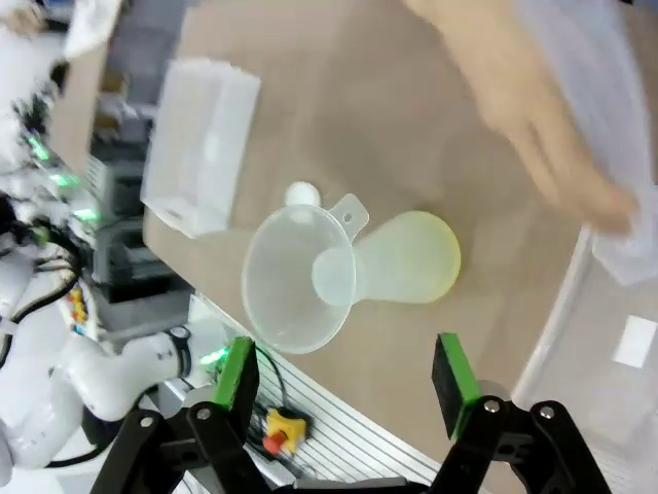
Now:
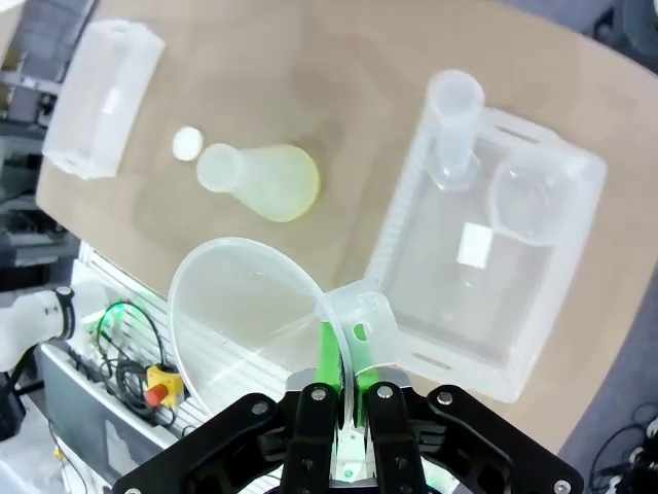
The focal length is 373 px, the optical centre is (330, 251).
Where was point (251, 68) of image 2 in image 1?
[368, 108]
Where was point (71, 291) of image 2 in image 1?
[187, 332]
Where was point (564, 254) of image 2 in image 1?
out of view
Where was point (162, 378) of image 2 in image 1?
[283, 424]
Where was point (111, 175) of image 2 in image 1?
[222, 229]
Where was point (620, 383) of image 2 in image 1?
out of view
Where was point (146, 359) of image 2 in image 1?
[267, 399]
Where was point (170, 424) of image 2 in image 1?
[287, 460]
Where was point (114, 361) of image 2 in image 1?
hidden
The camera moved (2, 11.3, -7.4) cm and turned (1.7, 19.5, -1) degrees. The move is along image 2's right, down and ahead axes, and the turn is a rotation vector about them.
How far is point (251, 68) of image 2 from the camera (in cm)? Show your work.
Same point in image 1: (368, 108)
Lens distortion: too large to triangulate
Depth by eye: about 51.6 cm
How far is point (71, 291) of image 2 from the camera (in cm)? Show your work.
Same point in image 1: (187, 332)
Lens distortion: too large to triangulate
Depth by eye: about 72.7 cm
